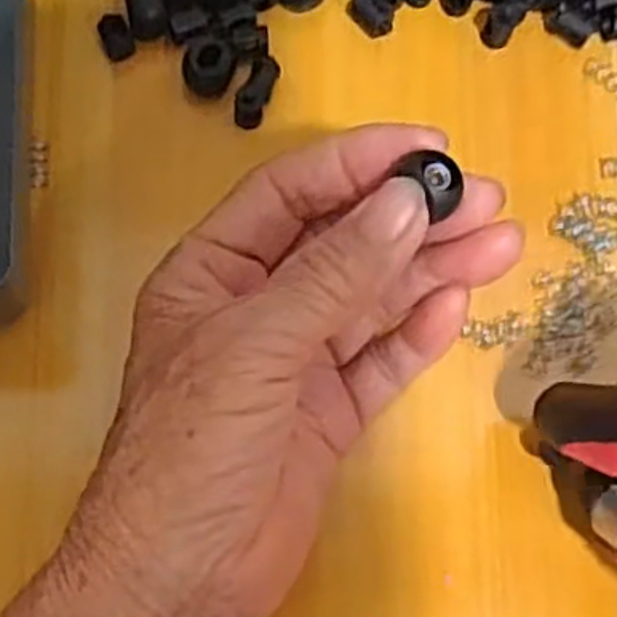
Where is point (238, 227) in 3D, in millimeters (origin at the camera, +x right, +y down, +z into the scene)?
(-20, -21, 252)

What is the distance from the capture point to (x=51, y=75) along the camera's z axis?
314 millimetres

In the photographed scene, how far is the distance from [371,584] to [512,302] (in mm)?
100

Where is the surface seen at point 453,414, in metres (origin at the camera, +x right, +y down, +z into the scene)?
(0.044, 0.034, 0.291)

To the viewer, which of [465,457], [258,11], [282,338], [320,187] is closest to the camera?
[282,338]

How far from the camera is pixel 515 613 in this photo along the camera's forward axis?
271 mm

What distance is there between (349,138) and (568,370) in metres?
0.108

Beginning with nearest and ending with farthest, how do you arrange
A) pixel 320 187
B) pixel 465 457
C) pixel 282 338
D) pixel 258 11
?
1. pixel 282 338
2. pixel 320 187
3. pixel 465 457
4. pixel 258 11

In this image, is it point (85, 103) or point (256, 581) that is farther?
point (85, 103)

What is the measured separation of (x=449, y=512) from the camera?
0.280m

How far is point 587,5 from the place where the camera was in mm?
331

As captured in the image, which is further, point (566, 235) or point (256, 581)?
point (566, 235)

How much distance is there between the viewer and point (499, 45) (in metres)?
0.332

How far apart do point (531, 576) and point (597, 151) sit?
0.464 ft

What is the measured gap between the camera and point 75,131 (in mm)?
309

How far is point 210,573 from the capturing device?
0.212m

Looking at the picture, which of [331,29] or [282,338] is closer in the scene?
[282,338]

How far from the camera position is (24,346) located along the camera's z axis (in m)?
0.284

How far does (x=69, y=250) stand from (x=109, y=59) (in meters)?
0.070

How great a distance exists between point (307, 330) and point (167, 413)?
0.130 feet

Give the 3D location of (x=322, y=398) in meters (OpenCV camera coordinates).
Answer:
(0.003, 0.026, 0.263)

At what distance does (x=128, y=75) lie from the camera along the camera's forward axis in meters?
0.318

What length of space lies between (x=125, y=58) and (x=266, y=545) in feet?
0.589
